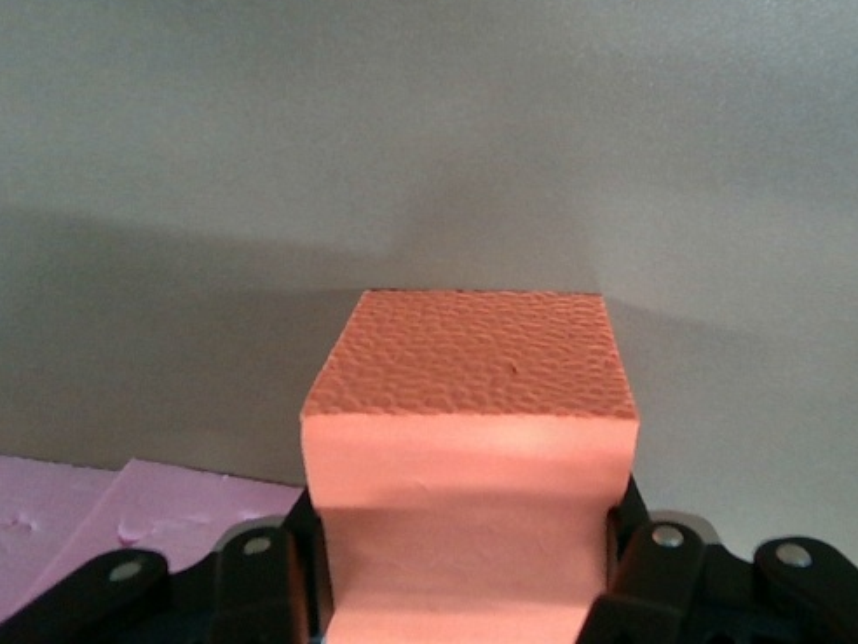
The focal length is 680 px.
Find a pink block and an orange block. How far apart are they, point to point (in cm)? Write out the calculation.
Pink block: at (21, 505), depth ~ 17.6 cm
Orange block: at (471, 421), depth ~ 11.7 cm
Offset across the image ~ 12.9 cm
Depth offset = 17.6 - 11.7 = 5.9 cm
Distance = sqrt(offset across the image**2 + depth offset**2) = sqrt(12.9**2 + 5.9**2) = 14.2 cm
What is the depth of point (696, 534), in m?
0.113
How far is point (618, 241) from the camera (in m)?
0.166
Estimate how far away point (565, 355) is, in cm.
14.0
